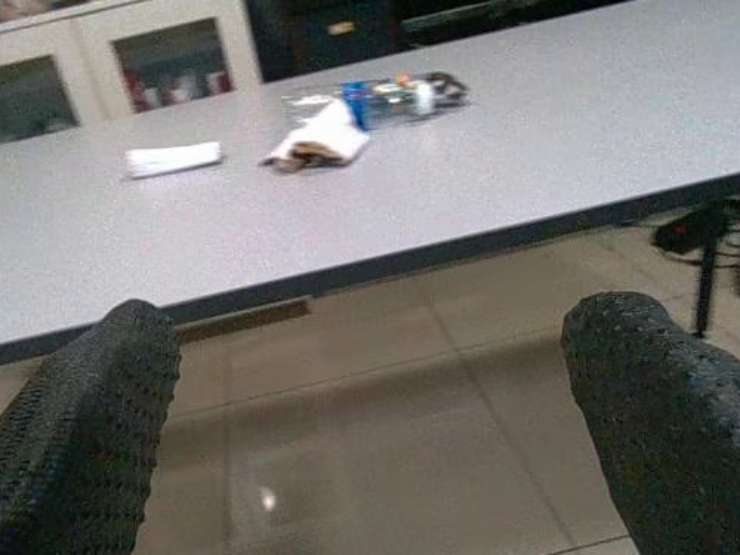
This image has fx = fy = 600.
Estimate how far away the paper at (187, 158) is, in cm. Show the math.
Real size ≈ 9.9 cm
Opposite edges: (127, 165), (221, 155)
Size in pixels = √((221 - 127)² + (165 - 155)²) = 95 px
Distance = focal length × real size / size in pixels = 600 × 9.9 / 95 = 62.5 cm
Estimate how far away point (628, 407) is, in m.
0.081
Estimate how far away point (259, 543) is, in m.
1.038
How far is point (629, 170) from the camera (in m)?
0.404
